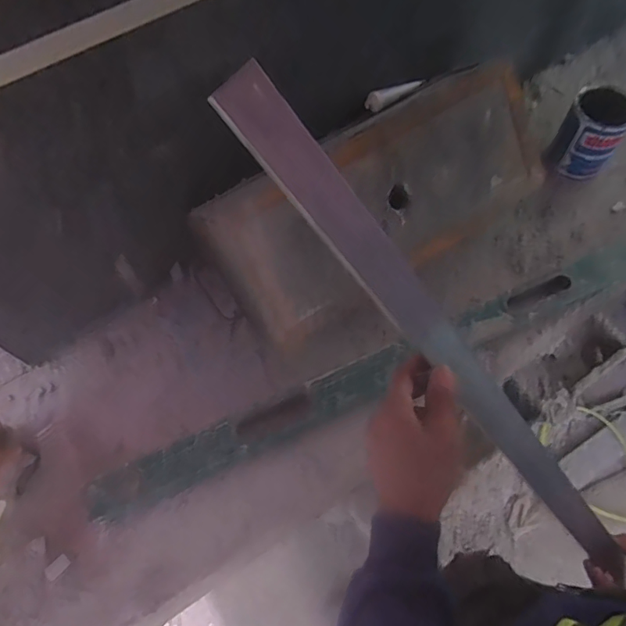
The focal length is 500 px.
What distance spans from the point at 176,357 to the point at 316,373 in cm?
22.3

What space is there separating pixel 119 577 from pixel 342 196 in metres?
0.575

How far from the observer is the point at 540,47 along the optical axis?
3.875 feet

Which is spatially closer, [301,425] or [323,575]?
[301,425]

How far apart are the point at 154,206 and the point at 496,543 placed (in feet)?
3.961

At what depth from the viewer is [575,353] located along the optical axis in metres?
1.188

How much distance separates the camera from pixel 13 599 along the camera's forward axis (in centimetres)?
64.8

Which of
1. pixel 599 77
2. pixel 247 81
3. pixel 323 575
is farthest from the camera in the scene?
pixel 323 575

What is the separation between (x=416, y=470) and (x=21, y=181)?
0.497m

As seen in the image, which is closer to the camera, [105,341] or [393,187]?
[393,187]

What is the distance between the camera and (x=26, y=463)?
0.717 meters

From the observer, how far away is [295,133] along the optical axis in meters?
0.358

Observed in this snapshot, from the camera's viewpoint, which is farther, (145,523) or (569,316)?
(569,316)

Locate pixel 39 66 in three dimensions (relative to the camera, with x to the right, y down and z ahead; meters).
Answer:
(-0.248, -0.223, 0.471)

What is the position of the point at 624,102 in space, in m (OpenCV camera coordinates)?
(0.512, -0.346, 0.820)

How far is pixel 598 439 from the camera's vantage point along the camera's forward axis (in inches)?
55.25

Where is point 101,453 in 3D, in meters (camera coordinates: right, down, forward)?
(-0.304, 0.203, 0.729)

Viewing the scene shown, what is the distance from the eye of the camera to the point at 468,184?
74.4 cm

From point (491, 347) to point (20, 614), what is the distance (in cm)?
73.4

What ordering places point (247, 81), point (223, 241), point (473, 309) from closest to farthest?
point (247, 81) → point (223, 241) → point (473, 309)

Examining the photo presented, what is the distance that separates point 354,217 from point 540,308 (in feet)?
1.632

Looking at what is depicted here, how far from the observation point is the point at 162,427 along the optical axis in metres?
0.740

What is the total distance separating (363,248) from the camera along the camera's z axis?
1.303 feet
